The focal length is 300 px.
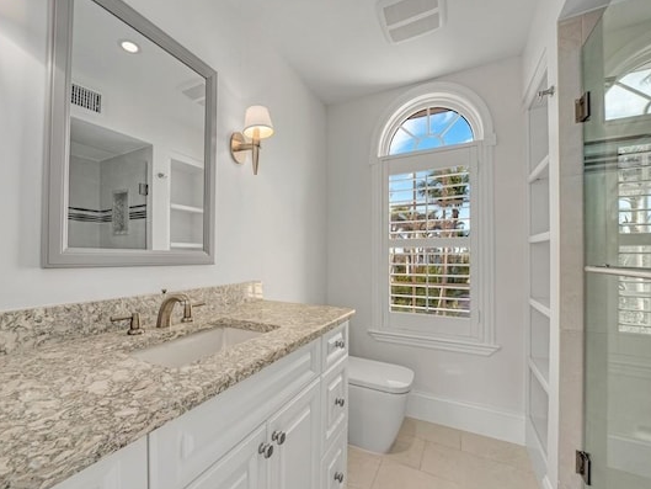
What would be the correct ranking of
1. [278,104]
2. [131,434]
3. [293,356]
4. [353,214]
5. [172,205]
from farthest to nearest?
[353,214] > [278,104] > [172,205] > [293,356] > [131,434]

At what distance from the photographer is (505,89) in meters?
2.14

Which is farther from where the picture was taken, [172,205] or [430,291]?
[430,291]

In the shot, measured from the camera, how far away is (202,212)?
1349 mm

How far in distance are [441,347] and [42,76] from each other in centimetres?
249

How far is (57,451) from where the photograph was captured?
1.20 ft

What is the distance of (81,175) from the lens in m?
0.89

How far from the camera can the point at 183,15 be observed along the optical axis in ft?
4.27

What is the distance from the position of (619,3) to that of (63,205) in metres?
2.05

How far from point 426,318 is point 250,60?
206cm

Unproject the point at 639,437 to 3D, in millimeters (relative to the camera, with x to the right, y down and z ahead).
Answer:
(1093, 681, 1147)

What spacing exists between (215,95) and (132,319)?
43.2 inches

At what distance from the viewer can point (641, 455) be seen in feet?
3.72

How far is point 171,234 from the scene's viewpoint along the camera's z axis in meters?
1.20

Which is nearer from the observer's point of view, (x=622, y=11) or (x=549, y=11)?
(x=622, y=11)

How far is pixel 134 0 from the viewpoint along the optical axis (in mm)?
1088

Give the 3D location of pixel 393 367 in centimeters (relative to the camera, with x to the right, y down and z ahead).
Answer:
(45, 84, 210)

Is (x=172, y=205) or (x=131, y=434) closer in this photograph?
(x=131, y=434)

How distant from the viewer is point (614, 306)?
1.25 metres

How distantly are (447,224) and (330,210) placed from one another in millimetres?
935

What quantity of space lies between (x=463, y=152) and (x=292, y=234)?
134cm

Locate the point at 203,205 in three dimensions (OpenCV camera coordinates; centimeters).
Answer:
(-57, -18, 135)

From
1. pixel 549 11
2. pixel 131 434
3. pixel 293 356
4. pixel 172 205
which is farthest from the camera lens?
pixel 549 11
